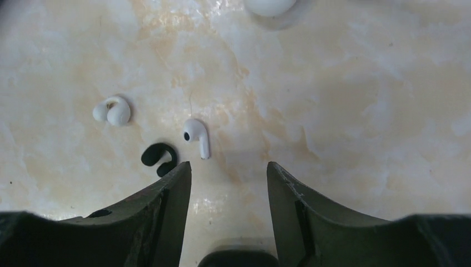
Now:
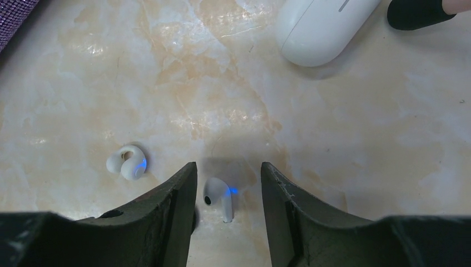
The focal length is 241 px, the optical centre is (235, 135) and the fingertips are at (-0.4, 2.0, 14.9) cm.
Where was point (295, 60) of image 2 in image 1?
[258, 11]
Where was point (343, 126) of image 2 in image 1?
[299, 69]
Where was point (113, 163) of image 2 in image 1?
[99, 112]
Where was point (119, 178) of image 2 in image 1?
[105, 129]
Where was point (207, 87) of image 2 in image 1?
[183, 41]
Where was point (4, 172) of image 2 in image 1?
out of view
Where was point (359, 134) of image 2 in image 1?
[313, 75]
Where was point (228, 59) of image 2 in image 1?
[201, 14]
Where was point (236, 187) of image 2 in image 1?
[211, 127]
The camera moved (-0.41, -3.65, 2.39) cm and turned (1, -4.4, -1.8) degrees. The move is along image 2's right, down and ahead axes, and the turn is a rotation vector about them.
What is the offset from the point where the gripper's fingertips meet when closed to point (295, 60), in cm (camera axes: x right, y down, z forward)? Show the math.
Match in image 1: (258, 11)
Lens distortion: small
With the camera's turn undone = (258, 11) rotated by (-1, 4.4, 1.8) degrees = (280, 16)
Disparity in y = 16 - 60 = -44 px
Pixels from centre = 16 - 135 = -119 px
Depth = (focal length * move down - pixels from centre * move ahead) / disparity = (241 * (-3.65) - (-119) * 2.39) / (-44) = (-879.65 - (-284.41)) / (-44) = -595.24 / (-44) = 13.5 cm
Right of the camera = (x - centre x) * depth / focal length = (295 - 235) * 13.5 / 241 = 3.4 cm
Down from the camera = (y - centre y) * depth / focal length = (60 - 135) * 13.5 / 241 = -4.2 cm
From the fingertips = (right, down, depth) - fingertips = (3.4, -4.2, 13.5) - (-0.4, 2.0, 14.9) = (3.8, -6.2, -1.4) cm
If I closed now, would that point be between the fingertips? no
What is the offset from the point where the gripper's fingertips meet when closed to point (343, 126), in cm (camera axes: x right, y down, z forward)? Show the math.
Match in image 1: (299, 69)
Lens distortion: small
With the camera's turn undone = (299, 69) rotated by (-1, 4.4, 1.8) degrees = (321, 74)
Disparity in y = 74 - 126 = -52 px
Pixels from centre = 74 - 135 = -61 px
Depth = (focal length * move down - pixels from centre * move ahead) / disparity = (241 * (-3.65) - (-61) * 2.39) / (-52) = (-879.65 - (-145.79)) / (-52) = -733.86 / (-52) = 14.1 cm
Right of the camera = (x - centre x) * depth / focal length = (343 - 235) * 14.1 / 241 = 6.3 cm
Down from the camera = (y - centre y) * depth / focal length = (126 - 135) * 14.1 / 241 = -0.5 cm
From the fingertips = (right, down, depth) - fingertips = (6.3, -0.5, 14.1) - (-0.4, 2.0, 14.9) = (6.7, -2.5, -0.8) cm
If I closed now, would that point be between the fingertips? no
